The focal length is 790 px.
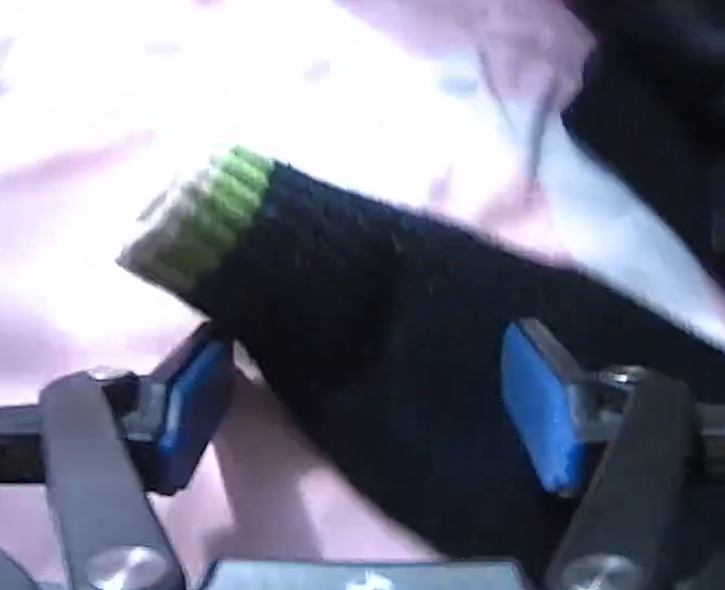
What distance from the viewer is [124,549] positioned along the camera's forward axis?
0.212 ft

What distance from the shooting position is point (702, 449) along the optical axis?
0.088 m

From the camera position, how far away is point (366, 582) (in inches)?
2.43

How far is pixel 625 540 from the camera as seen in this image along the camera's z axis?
0.065 meters
